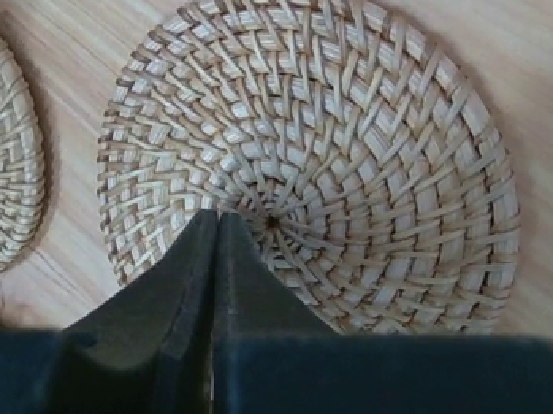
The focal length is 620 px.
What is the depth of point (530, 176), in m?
0.126
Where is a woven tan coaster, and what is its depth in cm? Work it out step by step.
Pixel: (293, 107)
Edge pixels: (108, 108), (515, 197)
Apparent size = √((515 − 108)² + (197 − 108)²) = 417 px
Real size ≈ 10.3 cm
Distance = focal length × real size ÷ apparent size = 620 × 10.3 ÷ 417 = 15.3 cm
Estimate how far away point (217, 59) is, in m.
0.150
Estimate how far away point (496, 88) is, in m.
0.125
